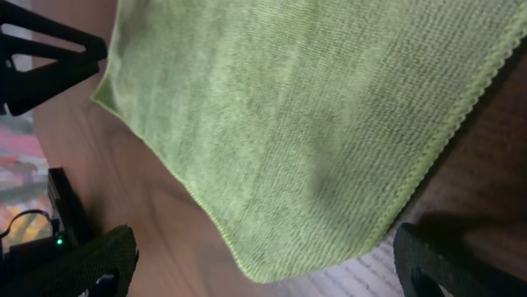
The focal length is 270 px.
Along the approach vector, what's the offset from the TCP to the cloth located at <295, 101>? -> Approximately 0.056 m.
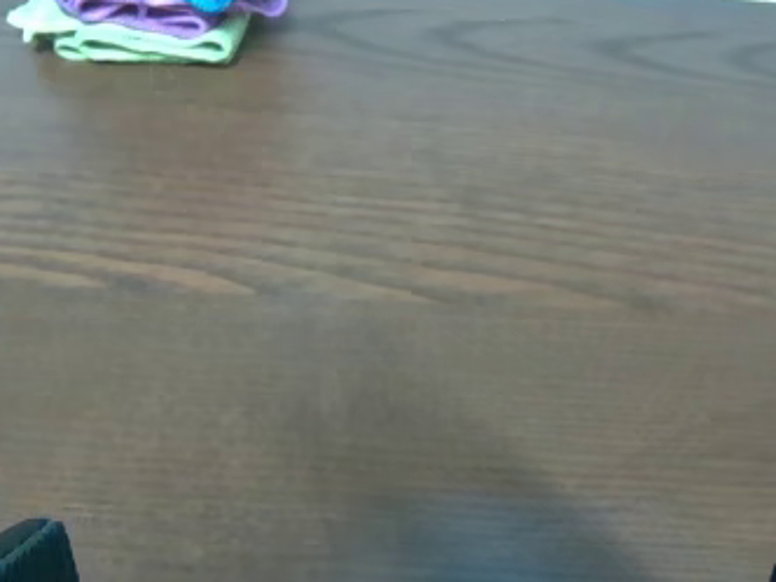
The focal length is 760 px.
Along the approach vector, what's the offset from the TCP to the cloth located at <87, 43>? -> Approximately 0.385 m.
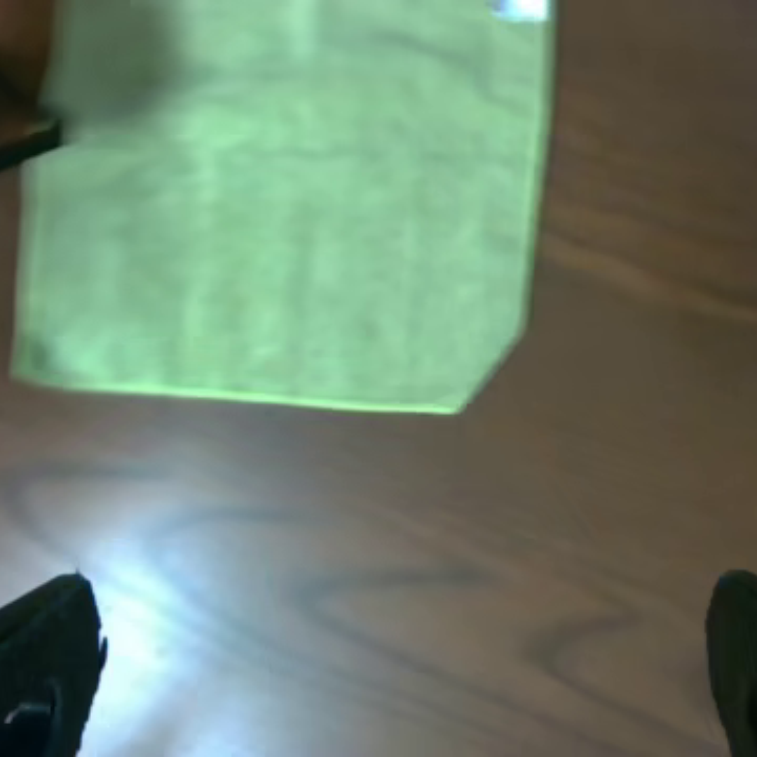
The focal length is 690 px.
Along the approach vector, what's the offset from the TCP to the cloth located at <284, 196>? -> Approximately 0.352 m.
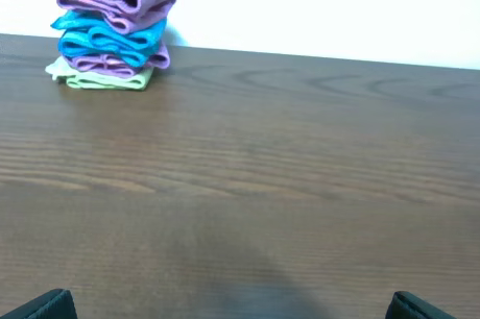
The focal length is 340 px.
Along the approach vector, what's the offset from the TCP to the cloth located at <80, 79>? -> Approximately 0.383 m.
